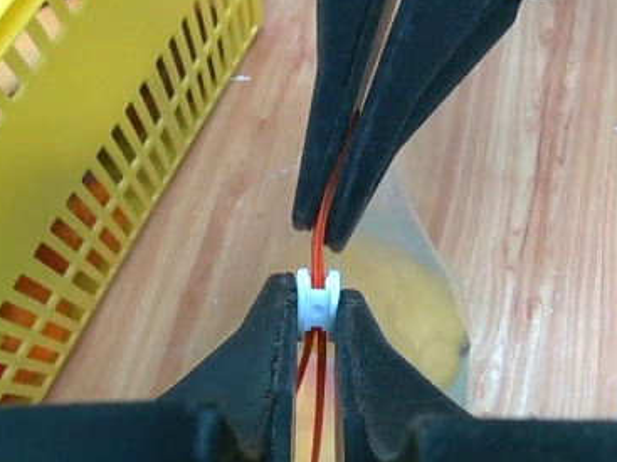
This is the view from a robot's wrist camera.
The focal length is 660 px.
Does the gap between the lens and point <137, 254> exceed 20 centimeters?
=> yes
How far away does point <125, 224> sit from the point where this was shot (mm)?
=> about 421 millimeters
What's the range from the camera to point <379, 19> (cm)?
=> about 12.1 centimeters
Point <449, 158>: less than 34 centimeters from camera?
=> no
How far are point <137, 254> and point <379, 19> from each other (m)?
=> about 0.350 meters
